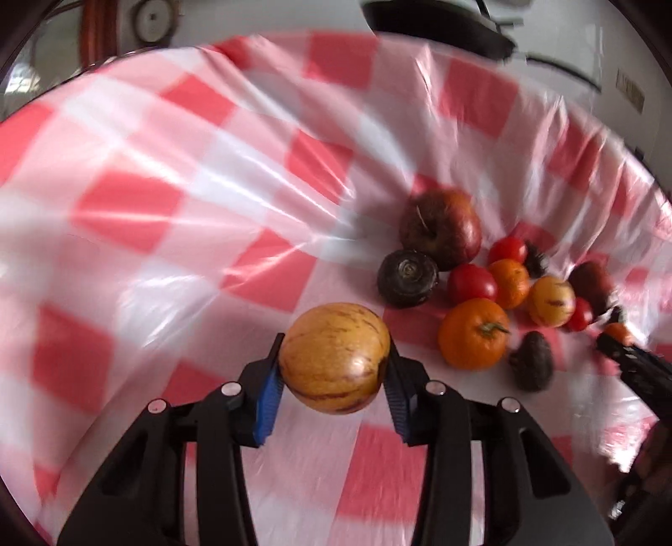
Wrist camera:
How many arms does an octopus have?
Eight arms
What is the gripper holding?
It is holding a round, yellowish fruit with dark streaks.
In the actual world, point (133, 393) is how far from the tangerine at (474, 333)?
19.9 centimeters
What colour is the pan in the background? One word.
Black
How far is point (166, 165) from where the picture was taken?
11.7 centimeters
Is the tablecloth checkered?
Yes, the tablecloth has a checkered pattern.
